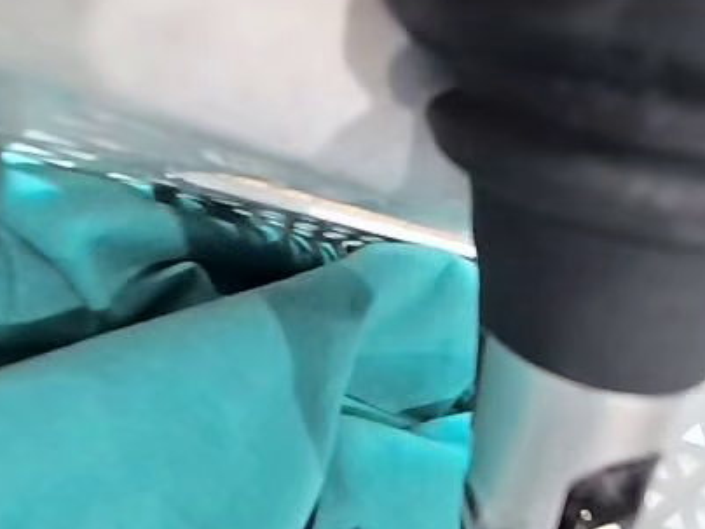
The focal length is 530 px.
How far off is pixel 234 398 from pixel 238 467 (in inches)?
0.52

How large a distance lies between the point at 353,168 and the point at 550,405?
42 mm

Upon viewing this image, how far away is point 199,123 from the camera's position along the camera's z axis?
0.210ft

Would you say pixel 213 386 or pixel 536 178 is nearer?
pixel 536 178

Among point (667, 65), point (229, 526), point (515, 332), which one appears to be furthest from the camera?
point (229, 526)

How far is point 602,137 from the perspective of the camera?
0.049 metres

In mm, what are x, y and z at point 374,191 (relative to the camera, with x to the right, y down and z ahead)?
(3, -11, 79)

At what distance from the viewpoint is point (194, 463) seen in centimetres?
10.7

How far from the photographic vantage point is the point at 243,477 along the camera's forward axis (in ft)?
0.356

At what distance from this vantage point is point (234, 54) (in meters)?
0.059

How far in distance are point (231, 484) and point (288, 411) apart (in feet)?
0.057

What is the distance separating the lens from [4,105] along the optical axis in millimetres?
69

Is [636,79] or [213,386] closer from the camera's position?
[636,79]

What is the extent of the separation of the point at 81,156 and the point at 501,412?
86mm

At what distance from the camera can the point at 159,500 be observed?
0.104 metres

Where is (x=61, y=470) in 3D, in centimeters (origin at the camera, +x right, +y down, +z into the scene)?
(-5.3, 3.8, 10.3)

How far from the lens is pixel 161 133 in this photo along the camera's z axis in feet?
0.227

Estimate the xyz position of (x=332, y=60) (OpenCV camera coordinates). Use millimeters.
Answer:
(-2, -24, 61)

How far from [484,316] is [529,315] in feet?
0.037

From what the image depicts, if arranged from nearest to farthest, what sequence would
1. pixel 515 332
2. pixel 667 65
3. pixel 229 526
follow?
pixel 667 65 < pixel 515 332 < pixel 229 526

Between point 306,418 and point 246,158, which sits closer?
point 246,158

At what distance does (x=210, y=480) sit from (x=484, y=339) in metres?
0.063

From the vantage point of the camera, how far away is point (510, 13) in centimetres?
4.5
